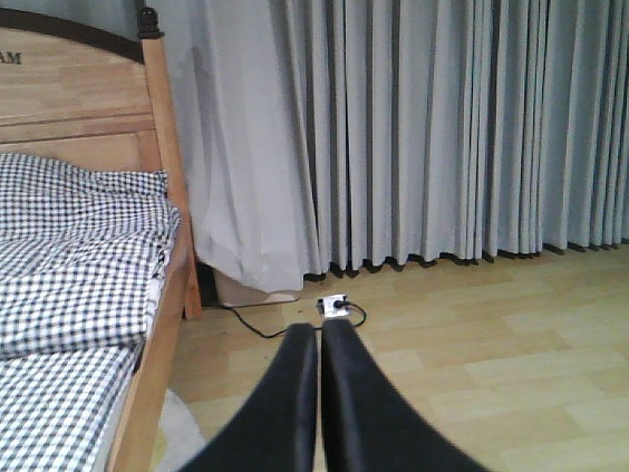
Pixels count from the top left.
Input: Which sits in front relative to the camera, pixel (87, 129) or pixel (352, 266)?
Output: Pixel (87, 129).
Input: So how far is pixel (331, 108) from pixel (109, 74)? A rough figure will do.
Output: 81 centimeters.
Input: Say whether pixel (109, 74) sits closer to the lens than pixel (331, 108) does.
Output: Yes.
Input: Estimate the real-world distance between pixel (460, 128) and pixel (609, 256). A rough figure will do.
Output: 89 centimeters.
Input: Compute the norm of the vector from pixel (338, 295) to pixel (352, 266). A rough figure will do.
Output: 17 centimeters.
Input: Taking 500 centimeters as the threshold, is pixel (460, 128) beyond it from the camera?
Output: No.
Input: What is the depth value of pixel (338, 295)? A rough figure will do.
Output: 224 centimeters.
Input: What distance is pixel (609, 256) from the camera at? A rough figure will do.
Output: 244 centimeters.
